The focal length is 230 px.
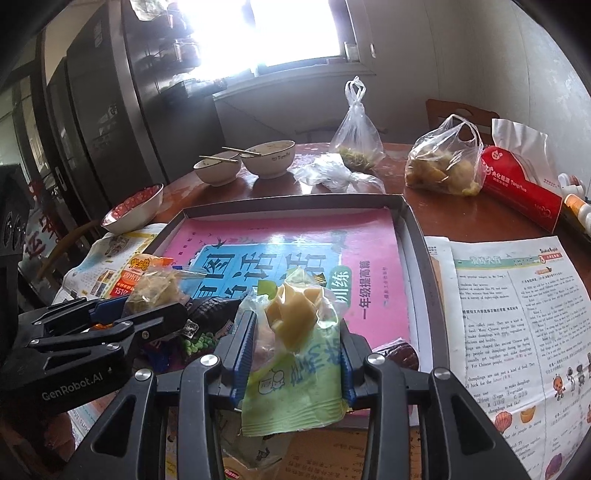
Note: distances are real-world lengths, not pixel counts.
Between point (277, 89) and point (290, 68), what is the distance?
15.6cm

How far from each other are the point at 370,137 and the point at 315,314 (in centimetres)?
38.8

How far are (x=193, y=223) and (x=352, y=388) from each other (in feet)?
1.01

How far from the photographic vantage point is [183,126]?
868mm

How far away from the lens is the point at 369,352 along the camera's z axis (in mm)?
85

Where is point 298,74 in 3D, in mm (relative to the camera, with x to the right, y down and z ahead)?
(28, -977, 906)

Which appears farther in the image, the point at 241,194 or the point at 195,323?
the point at 241,194

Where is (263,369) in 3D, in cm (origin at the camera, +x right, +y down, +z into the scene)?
(-1.4, 5.3, 9.9)

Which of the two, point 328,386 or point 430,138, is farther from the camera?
point 430,138

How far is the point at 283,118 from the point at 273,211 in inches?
42.87

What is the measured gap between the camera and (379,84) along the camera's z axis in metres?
0.85

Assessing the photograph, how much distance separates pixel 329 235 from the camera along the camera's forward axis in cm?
24.2

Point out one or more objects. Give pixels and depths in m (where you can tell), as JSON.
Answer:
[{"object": "pink-and-blue book", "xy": [287, 251], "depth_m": 0.236}, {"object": "green-and-clear snack packet", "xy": [296, 369]}]

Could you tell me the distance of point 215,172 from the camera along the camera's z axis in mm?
428

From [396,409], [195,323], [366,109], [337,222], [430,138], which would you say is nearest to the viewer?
[396,409]

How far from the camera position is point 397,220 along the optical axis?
8.93 inches

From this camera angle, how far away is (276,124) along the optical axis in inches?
44.24

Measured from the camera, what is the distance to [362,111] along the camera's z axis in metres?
0.35
